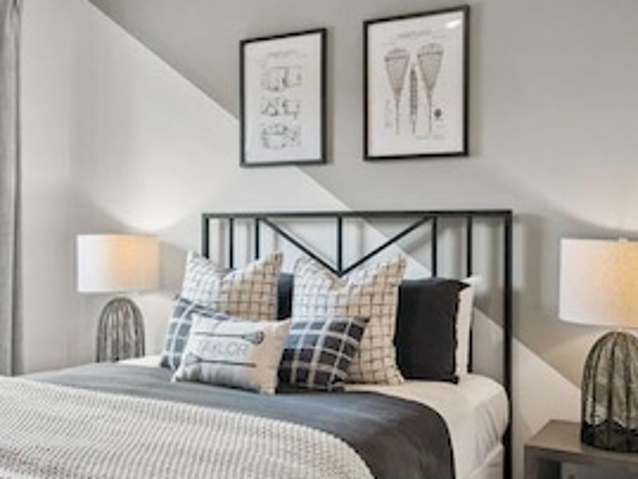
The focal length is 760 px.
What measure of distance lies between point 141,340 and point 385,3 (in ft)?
6.87

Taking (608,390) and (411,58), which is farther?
(411,58)

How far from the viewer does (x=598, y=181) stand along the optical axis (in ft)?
9.77

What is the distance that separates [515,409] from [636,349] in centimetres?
63

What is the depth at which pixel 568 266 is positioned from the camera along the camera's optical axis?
8.70 ft

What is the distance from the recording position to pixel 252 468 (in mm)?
1734

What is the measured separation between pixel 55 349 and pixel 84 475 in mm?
2746

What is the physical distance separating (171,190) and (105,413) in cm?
205

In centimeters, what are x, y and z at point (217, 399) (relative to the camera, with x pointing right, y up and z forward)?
(-33, -52, 247)

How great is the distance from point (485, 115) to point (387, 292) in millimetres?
903

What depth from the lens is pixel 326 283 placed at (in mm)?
2964

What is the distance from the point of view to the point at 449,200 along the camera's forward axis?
327cm

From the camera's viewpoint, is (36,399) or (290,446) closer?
(290,446)

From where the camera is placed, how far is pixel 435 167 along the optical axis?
3313mm

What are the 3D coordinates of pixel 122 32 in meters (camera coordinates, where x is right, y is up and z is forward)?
(-1.11, 1.16, 4.25)

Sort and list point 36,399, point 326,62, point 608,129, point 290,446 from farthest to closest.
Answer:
point 326,62, point 608,129, point 36,399, point 290,446

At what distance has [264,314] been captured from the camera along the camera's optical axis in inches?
122

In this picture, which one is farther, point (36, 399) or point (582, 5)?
point (582, 5)

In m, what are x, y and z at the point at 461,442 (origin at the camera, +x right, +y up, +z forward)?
(0.47, -0.67, 2.54)

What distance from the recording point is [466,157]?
3.25m

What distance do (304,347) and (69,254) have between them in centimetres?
211

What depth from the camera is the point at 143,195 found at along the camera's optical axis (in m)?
4.18

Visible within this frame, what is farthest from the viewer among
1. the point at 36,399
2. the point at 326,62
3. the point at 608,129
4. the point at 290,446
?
the point at 326,62
